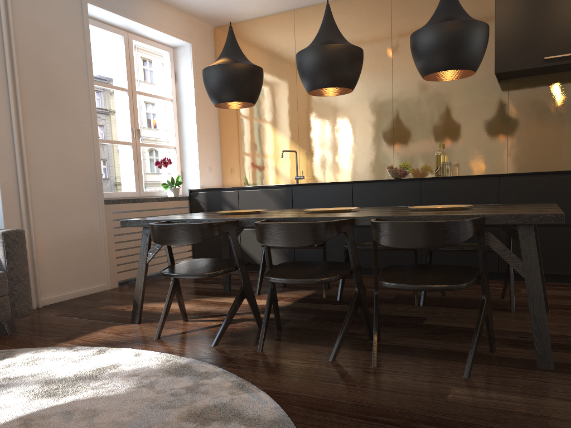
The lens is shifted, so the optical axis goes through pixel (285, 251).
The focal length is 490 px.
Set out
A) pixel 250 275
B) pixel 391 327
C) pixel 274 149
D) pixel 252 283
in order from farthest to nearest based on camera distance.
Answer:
pixel 274 149, pixel 250 275, pixel 252 283, pixel 391 327

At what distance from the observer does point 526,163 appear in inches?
179

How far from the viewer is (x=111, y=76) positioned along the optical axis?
2098 cm

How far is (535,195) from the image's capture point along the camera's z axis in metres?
3.92

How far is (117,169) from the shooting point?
5651 cm

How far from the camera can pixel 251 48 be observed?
5669 mm

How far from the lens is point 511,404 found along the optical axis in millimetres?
1821

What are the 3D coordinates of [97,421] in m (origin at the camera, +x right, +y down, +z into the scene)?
(-0.69, 0.62, 1.80)

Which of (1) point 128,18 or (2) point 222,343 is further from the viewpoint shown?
(1) point 128,18

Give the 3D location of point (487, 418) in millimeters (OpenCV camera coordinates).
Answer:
(703, 584, 1720)

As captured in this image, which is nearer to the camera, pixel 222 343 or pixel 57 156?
pixel 222 343

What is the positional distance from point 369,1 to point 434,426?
458cm

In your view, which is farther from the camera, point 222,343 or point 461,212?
point 222,343

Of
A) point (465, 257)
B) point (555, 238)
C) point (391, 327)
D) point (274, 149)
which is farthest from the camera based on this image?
point (274, 149)

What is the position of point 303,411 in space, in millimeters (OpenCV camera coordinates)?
(68, 597, 1838)

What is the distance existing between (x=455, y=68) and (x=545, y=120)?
236 centimetres

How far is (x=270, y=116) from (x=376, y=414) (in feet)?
14.7

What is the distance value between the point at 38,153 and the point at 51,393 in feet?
7.89

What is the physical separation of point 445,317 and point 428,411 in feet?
4.47

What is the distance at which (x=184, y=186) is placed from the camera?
5.76 meters

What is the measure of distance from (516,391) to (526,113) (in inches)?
133

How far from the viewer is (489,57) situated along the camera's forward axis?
4569mm

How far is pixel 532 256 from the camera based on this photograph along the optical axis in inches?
85.4
